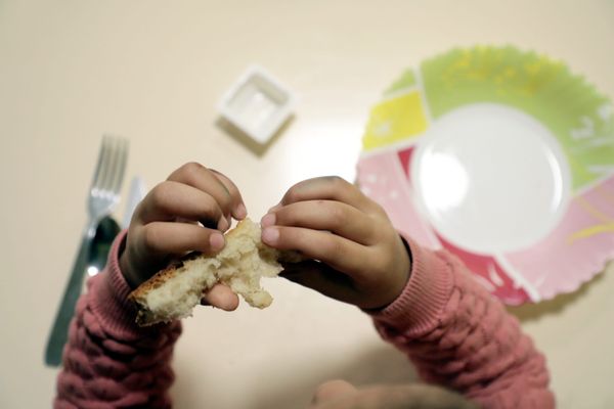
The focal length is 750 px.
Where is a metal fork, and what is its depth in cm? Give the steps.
Pixel: (96, 213)
Opposite edges: (49, 364), (119, 137)
Apparent size = sqrt((119 - 49)^2 + (364 - 137)^2) = 238 px
Physical size ≈ 19.1 cm
Distance from the camera = focal length * physical size / apparent size = 750 * 19.1 / 238 = 60.2 cm
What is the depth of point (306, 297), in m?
0.581
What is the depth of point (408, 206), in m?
0.605
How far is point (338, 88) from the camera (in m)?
0.653
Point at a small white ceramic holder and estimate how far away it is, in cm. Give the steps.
Pixel: (257, 104)
Opposite edges: (233, 84), (281, 125)
Apparent size = sqrt((281 - 233)^2 + (125 - 84)^2) = 63 px
Physical size ≈ 5.3 cm
Distance from the camera = focal length * physical size / apparent size = 750 * 5.3 / 63 = 63.1 cm
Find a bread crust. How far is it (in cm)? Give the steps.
Pixel: (193, 262)
Opposite edges: (134, 303), (294, 252)
Apparent size = sqrt((294 - 134)^2 + (303 - 252)^2) = 168 px
Physical size ≈ 9.2 cm
Distance from the camera = focal length * physical size / apparent size = 750 * 9.2 / 168 = 41.1 cm
